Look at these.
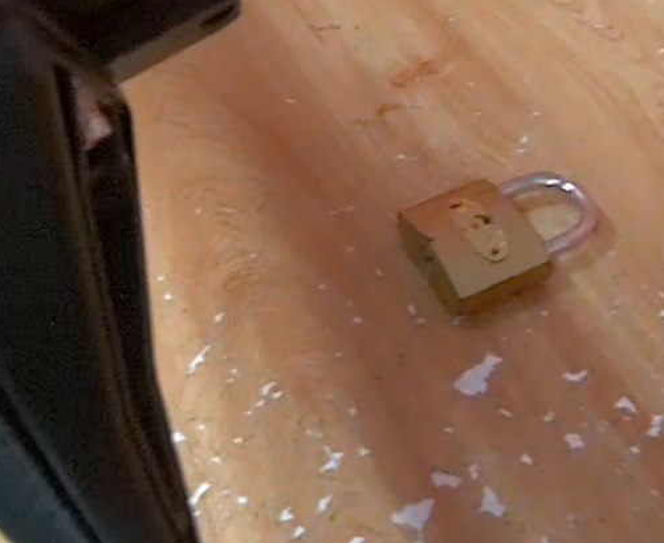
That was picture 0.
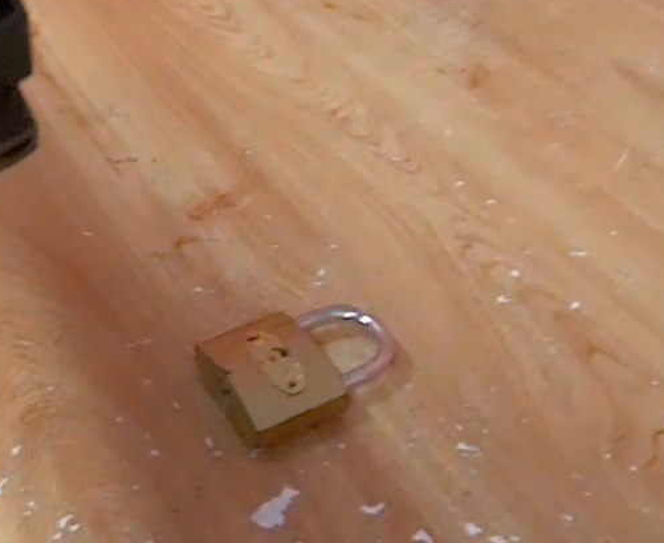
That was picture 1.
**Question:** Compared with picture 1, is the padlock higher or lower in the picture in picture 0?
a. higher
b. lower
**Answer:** a

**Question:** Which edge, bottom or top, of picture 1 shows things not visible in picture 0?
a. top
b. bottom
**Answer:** a

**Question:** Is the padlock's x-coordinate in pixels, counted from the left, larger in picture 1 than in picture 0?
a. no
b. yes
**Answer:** a

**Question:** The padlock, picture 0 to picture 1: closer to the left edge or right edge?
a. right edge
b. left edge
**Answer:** b

